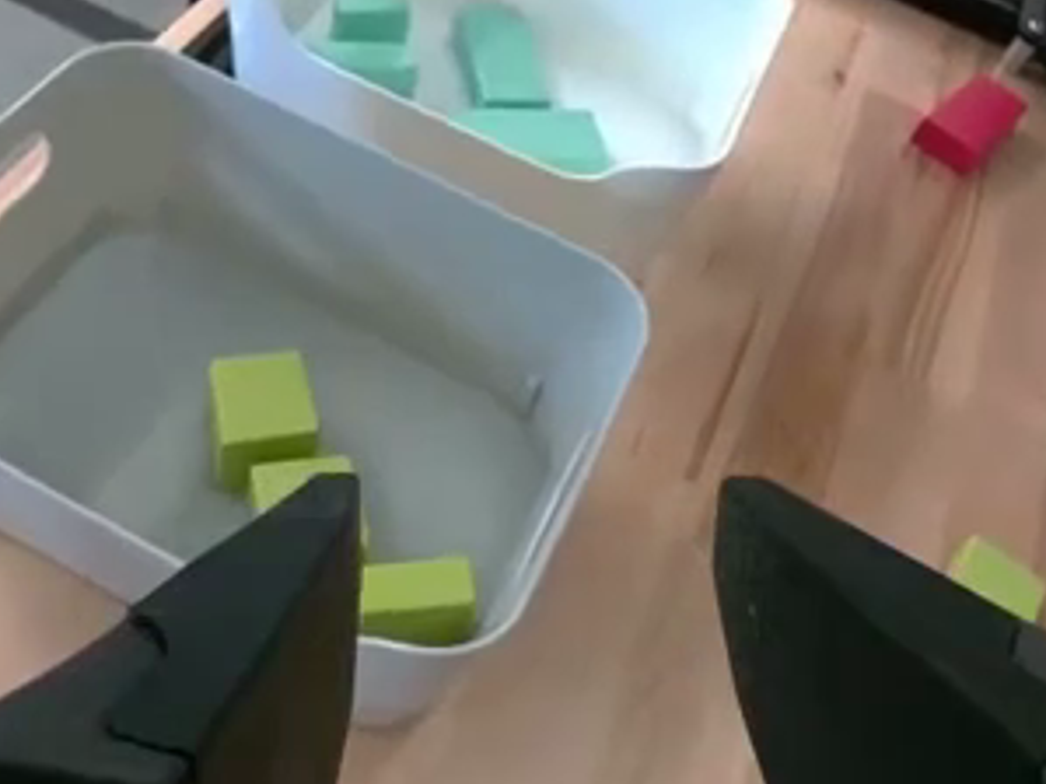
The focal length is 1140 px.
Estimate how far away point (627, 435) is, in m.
0.408
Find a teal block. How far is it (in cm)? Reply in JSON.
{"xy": [498, 47], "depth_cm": 49.6}
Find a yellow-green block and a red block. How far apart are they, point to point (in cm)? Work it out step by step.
Yellow-green block: at (257, 383), depth ≈ 35.2 cm
Red block: at (963, 127), depth ≈ 53.4 cm
Difference in the image plane ≈ 32.3 cm
Depth difference = 53.4 - 35.2 = 18.2 cm
Straight-line distance = √(difference in the image plane² + depth difference²) = √(32.3² + 18.2²) = 37.1 cm
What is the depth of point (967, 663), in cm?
7.0
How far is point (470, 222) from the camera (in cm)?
35.4
